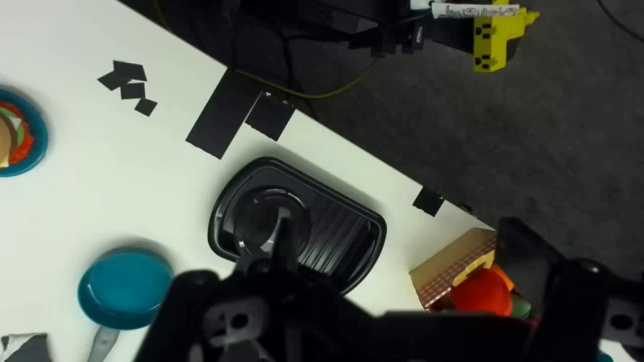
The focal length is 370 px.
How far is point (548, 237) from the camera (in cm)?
165.5
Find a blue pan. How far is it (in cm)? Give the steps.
Pixel: (126, 280)
Opposite edges: (91, 265), (140, 327)
Apparent span = sqrt((140 - 91)^2 + (327 - 265)^2) = 79 px
Real span: about 10.8 cm
Distance = focal length * real span / apparent span = 370 * 10.8 / 79 = 50.6 cm
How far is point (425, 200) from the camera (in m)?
0.580
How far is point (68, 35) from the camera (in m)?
0.409
